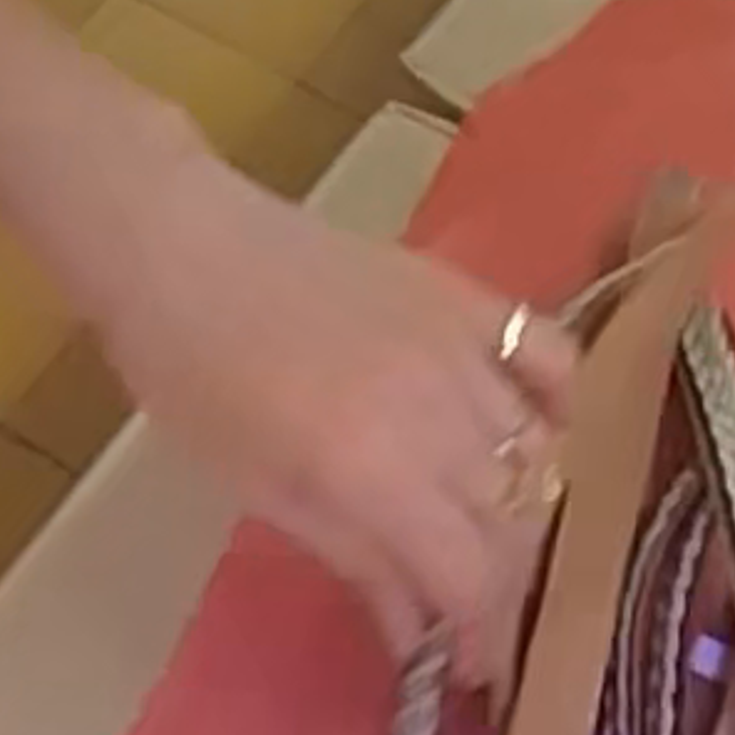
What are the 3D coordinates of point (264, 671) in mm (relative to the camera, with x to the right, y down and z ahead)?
(-25, 75, 423)

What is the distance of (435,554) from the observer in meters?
0.364

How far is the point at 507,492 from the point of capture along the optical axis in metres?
0.371

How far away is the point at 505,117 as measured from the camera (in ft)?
1.697

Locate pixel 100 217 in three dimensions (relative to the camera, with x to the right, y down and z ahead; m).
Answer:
(-0.060, -0.034, 0.378)

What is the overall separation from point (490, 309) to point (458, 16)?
177mm

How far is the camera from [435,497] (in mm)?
360

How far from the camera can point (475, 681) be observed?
399 mm

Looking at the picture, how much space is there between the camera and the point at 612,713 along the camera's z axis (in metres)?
0.412

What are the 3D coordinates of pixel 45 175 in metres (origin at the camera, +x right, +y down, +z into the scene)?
(-0.073, -0.044, 0.377)

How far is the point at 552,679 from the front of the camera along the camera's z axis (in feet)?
1.338

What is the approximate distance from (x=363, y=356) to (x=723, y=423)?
12.2 cm

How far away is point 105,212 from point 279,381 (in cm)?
5.6

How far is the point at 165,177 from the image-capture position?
38.5 cm

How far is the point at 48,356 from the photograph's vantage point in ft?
4.252

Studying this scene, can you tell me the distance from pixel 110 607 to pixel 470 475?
124 millimetres

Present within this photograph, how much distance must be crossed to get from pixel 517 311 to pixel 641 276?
0.073 m

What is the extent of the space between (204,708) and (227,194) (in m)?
0.128
